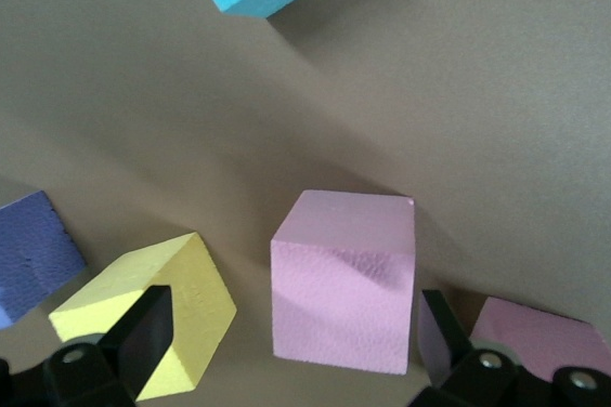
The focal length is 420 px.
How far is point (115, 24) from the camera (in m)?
0.225
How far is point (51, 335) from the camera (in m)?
0.298
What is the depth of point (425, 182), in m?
0.221
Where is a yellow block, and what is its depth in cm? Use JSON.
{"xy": [179, 263], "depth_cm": 22.7}
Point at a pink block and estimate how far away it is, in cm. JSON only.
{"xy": [342, 247], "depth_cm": 16.9}
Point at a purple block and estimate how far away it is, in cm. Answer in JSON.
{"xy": [27, 258], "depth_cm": 23.9}
